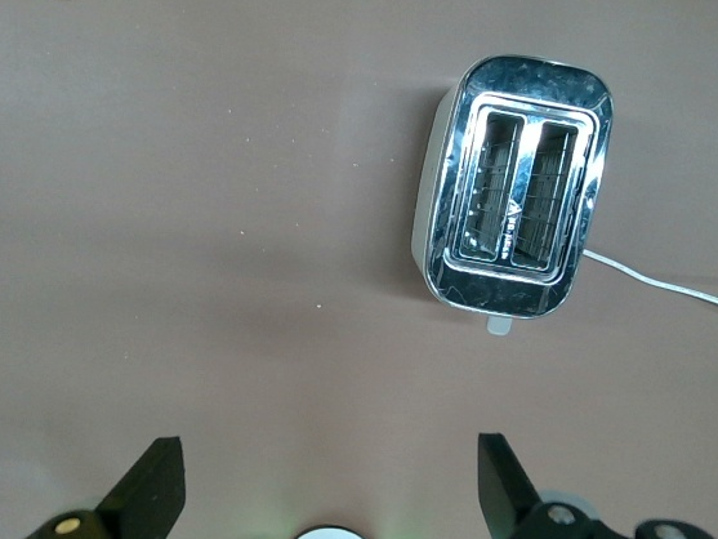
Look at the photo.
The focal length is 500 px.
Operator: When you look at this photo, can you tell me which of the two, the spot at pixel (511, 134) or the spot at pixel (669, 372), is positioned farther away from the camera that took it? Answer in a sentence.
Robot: Between the spot at pixel (511, 134) and the spot at pixel (669, 372), the one lying at greater depth is the spot at pixel (669, 372).
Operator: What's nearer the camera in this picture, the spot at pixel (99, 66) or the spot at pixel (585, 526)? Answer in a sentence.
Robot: Out of the spot at pixel (99, 66) and the spot at pixel (585, 526), closest to the camera is the spot at pixel (585, 526).
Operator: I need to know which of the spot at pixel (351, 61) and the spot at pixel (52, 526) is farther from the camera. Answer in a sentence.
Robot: Of the pair the spot at pixel (351, 61) and the spot at pixel (52, 526), the one farther out is the spot at pixel (351, 61).
